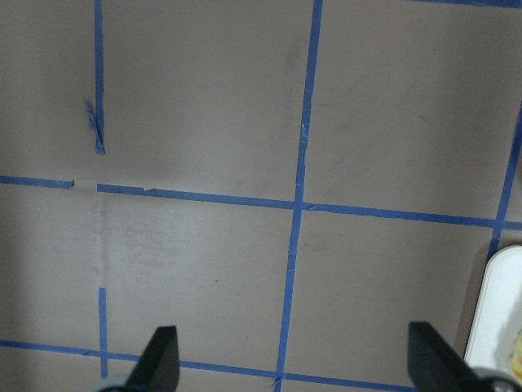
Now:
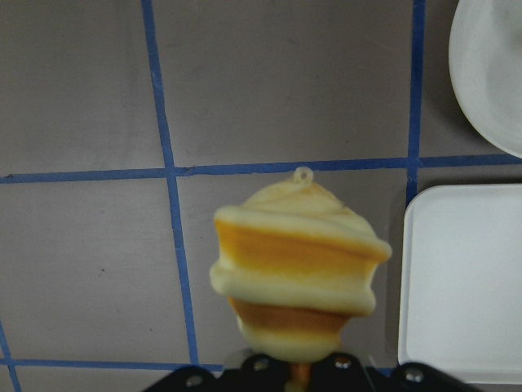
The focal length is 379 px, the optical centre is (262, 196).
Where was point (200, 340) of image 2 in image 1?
[289, 352]
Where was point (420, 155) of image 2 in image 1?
[505, 219]
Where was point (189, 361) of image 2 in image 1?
[275, 369]
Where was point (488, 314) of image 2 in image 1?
out of view
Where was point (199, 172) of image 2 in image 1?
[322, 209]
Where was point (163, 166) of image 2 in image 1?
[293, 200]
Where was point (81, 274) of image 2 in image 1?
[195, 282]
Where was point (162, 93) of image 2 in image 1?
[306, 141]
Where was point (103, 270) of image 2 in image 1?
[216, 281]
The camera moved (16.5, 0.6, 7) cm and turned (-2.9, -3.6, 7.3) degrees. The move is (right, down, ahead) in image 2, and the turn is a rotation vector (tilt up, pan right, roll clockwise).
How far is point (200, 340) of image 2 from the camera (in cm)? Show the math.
In image 1: (289, 352)
Lens distortion: small
Without the rotation = (289, 352) rotated by (2.9, 3.6, -7.3) degrees = (331, 325)
Shift in x = 331 − 200 = 131 px
Pixels from centre = 331 − 262 = 69 px
Depth = (focal length × move right − pixels from centre × move ahead) / shift = (379 × 16.5 − 69 × 7) / 131 = (6253.5 − 483) / 131 = 5770.5 / 131 = 44.0 cm
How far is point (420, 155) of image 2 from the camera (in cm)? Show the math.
In image 1: (505, 219)
Lens distortion: small
Without the rotation = (505, 219) rotated by (2.9, 3.6, -7.3) degrees = (540, 166)
Shift in x = 540 − 420 = 120 px
Pixels from centre = 540 − 262 = 278 px
Depth = (focal length × move right − pixels from centre × move ahead) / shift = (379 × 16.5 − 278 × 7) / 120 = (6253.5 − 1946) / 120 = 4307.5 / 120 = 35.9 cm
